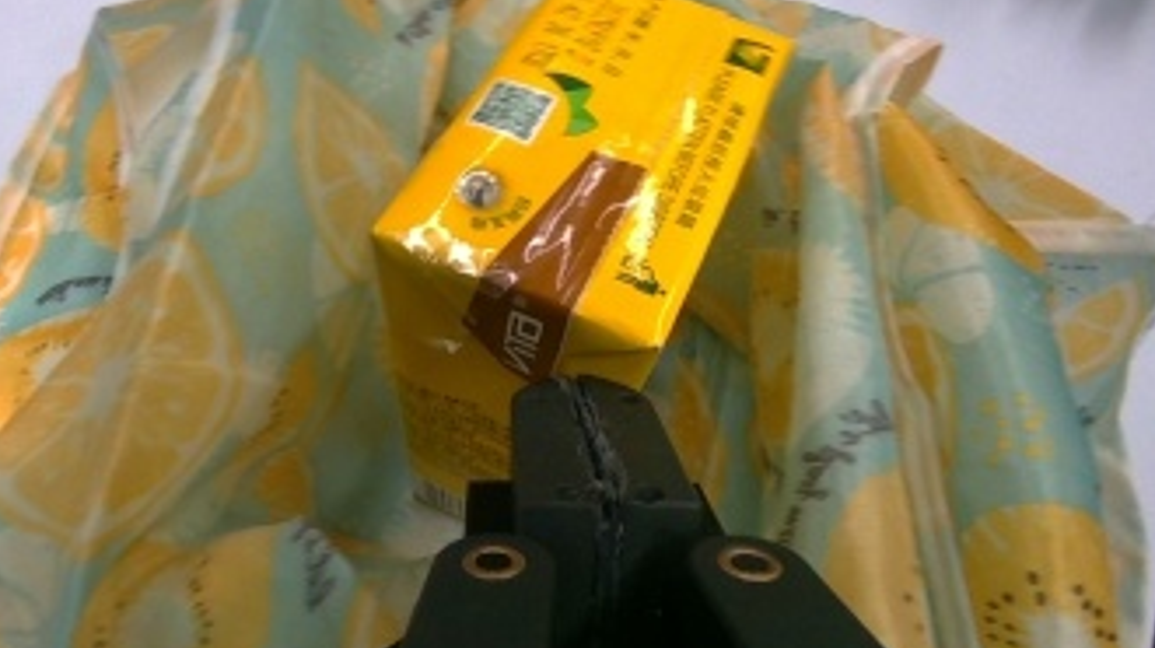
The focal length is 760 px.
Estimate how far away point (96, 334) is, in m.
0.121
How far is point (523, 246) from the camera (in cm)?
11.8
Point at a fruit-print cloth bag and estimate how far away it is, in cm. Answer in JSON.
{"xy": [169, 527], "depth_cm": 12.4}
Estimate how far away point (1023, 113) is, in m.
0.261
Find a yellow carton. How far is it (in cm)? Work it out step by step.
Pixel: (551, 218)
Edges: (407, 182), (682, 304)
Span in pixels = √((682 − 407)² + (304 − 182)²) = 301 px
Physical span ≈ 4.8 cm
Distance from the camera = focal length × physical span ÷ span in pixels = 760 × 4.8 ÷ 301 = 12.1 cm
